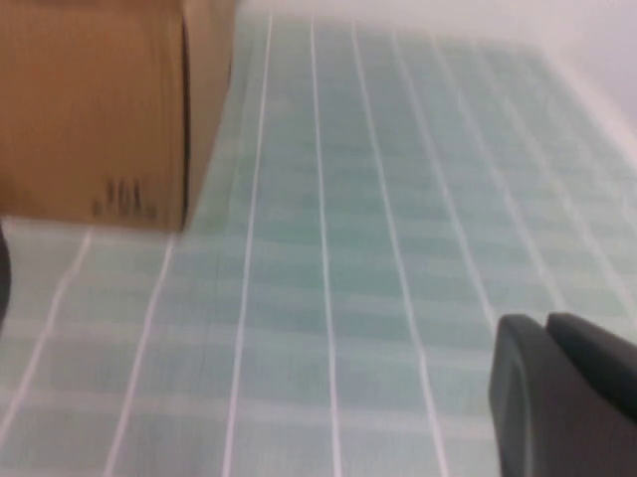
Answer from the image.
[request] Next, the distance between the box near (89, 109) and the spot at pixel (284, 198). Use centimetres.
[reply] roughly 15.1 centimetres
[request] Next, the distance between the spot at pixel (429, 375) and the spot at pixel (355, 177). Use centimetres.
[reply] roughly 19.5 centimetres
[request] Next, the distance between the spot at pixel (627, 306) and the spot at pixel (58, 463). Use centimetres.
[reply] roughly 33.5 centimetres
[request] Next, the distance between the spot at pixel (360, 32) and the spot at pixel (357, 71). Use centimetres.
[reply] roughly 11.9 centimetres
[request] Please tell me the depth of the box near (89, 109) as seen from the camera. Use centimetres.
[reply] roughly 32.8 centimetres
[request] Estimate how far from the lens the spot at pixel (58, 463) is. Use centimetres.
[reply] roughly 25.9 centimetres
